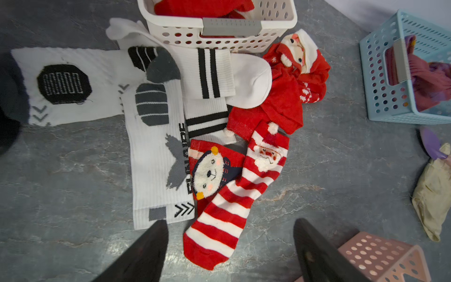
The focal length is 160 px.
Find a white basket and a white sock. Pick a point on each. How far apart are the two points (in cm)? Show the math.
White basket: pixel (176, 25), depth: about 17.4 cm
White sock: pixel (152, 103), depth: about 21.9 cm
Difference in the image plane: about 8.5 cm
Depth difference = 21.9 - 17.4 = 4.5 cm
Straight-line distance = sqrt(difference in the image plane^2 + depth difference^2) = sqrt(8.5^2 + 4.5^2) = 9.6 cm
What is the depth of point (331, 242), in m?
0.31
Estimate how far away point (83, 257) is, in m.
0.20
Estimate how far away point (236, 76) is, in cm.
25.5
